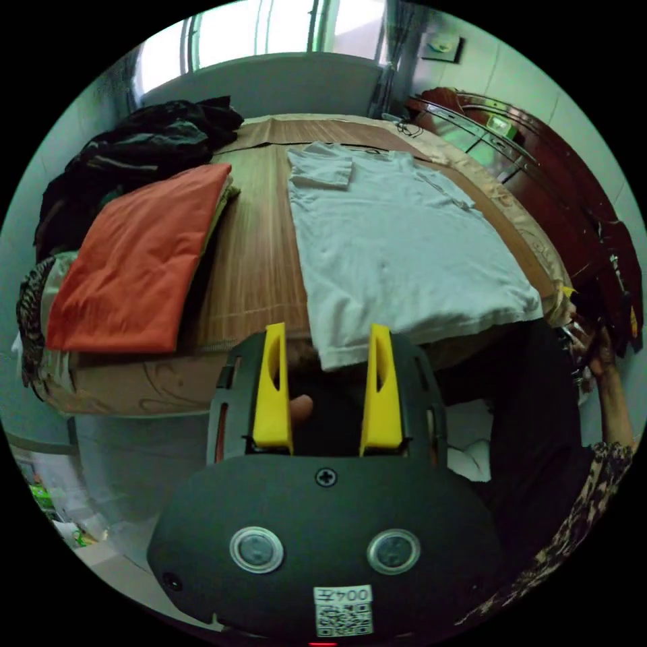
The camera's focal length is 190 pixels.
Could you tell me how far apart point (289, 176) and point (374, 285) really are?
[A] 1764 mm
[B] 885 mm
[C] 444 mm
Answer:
[C] 444 mm
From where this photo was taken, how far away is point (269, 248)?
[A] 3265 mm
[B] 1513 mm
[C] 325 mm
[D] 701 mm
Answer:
[C] 325 mm
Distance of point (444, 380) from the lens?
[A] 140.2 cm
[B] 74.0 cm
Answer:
[B] 74.0 cm
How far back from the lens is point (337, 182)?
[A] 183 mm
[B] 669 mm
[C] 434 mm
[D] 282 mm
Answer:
[C] 434 mm
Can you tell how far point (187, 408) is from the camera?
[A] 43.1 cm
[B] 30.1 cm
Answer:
[B] 30.1 cm
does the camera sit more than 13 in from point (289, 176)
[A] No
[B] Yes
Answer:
[B] Yes
